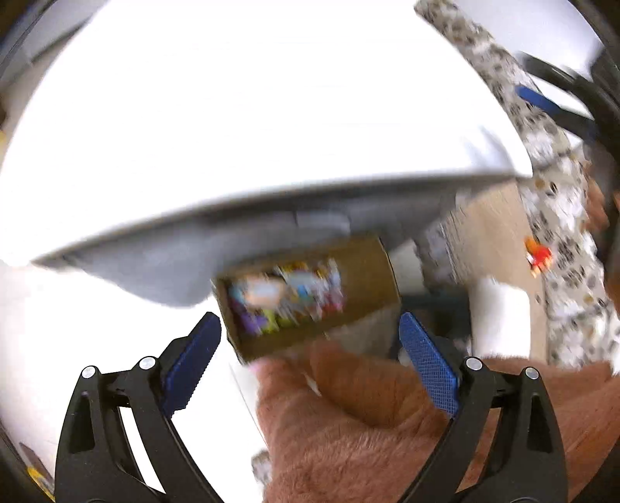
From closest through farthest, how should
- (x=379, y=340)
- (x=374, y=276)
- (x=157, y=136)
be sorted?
(x=157, y=136) < (x=374, y=276) < (x=379, y=340)

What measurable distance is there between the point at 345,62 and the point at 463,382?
268 mm

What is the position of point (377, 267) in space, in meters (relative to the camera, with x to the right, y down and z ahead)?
(0.168, 0.042, 0.596)

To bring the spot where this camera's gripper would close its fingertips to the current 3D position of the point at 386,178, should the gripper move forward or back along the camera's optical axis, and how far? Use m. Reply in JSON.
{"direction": "forward", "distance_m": 0.029}

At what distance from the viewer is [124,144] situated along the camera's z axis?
10.6cm

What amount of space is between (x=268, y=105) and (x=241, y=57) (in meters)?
0.073

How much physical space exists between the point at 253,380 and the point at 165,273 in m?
0.660

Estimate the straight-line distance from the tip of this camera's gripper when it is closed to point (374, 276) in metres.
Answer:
0.516

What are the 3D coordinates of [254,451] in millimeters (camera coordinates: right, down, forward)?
(-229, 806, 682)

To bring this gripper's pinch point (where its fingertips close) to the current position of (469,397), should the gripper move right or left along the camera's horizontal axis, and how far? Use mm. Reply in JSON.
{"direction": "right", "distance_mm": 48}

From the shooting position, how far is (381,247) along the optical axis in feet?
1.842

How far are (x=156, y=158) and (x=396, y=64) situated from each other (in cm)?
28.9

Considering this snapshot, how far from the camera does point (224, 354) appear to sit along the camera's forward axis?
755 millimetres

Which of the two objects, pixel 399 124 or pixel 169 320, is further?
pixel 169 320

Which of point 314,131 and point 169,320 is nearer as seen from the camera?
point 314,131

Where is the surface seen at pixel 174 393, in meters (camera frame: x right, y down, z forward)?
(-0.047, 0.048, 0.060)

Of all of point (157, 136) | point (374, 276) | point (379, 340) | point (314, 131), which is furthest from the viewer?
point (379, 340)

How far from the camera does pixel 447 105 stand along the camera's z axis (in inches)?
8.88

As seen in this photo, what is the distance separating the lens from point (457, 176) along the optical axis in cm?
19.7

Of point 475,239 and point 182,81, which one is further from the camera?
point 475,239

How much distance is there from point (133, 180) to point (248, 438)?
98.2cm

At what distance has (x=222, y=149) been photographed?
0.125 m

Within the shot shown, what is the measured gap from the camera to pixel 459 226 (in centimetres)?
77.0

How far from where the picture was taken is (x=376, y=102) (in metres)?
0.178

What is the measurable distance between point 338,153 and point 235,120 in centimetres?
7.3

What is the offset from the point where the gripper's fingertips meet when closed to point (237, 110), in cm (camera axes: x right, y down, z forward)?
(-5.0, -13.0, 0.4)

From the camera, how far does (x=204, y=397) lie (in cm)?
68.9
